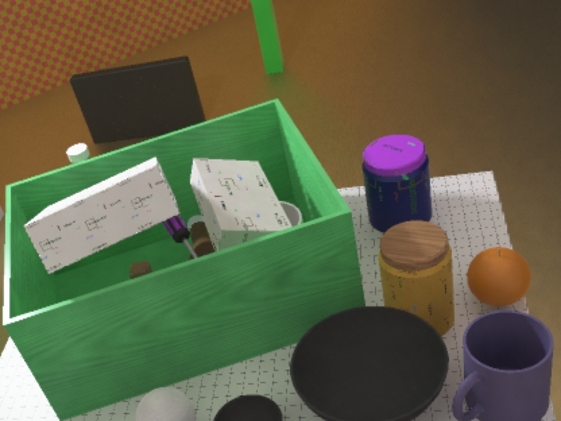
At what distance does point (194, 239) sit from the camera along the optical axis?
1059mm

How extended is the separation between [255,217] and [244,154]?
21.8 centimetres

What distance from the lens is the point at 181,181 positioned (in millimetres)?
1097

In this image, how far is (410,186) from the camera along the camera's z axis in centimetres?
100.3

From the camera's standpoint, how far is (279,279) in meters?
0.861

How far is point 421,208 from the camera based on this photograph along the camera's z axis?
40.61 inches

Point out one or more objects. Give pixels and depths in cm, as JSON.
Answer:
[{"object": "box", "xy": [101, 215], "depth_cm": 81.8}]

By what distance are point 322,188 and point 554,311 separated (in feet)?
4.369

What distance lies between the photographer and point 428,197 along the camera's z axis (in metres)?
1.036

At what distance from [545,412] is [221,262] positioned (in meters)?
0.372

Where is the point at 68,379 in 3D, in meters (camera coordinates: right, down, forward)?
(-0.249, 0.198, 0.855)

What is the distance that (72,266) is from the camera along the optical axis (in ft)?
3.680

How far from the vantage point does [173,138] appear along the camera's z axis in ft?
3.465

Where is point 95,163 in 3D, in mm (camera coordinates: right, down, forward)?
(-260, -66, 1042)
